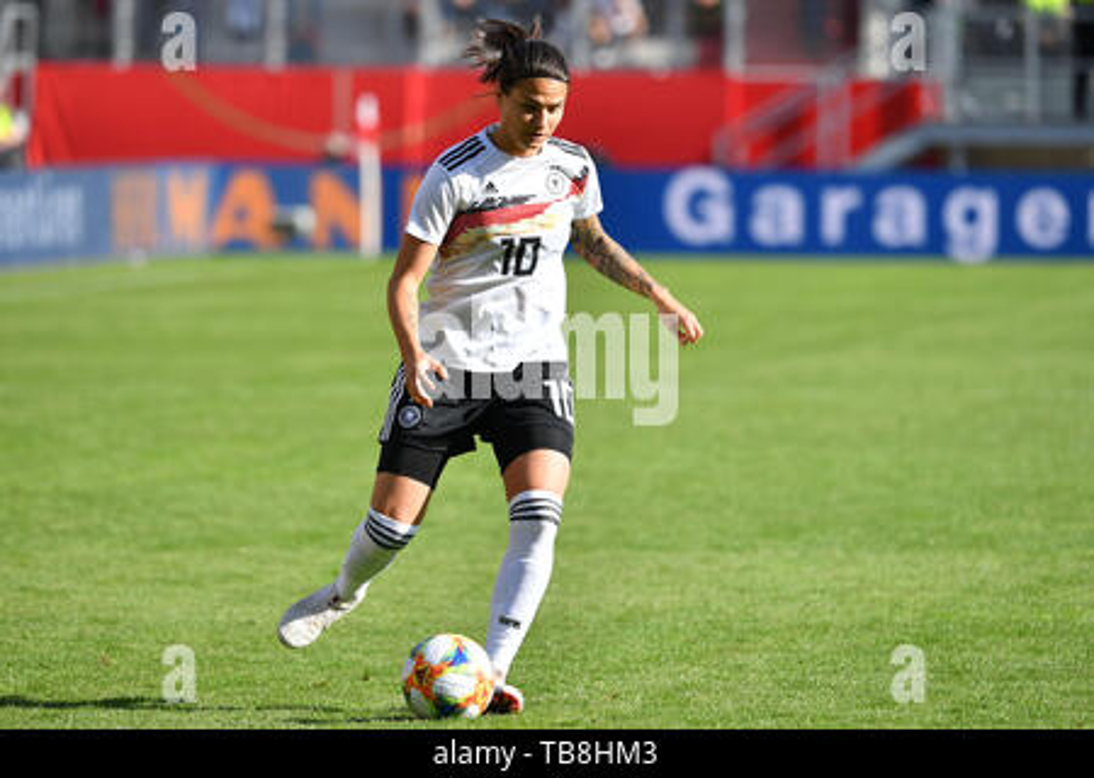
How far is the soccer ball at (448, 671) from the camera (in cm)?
1339.8
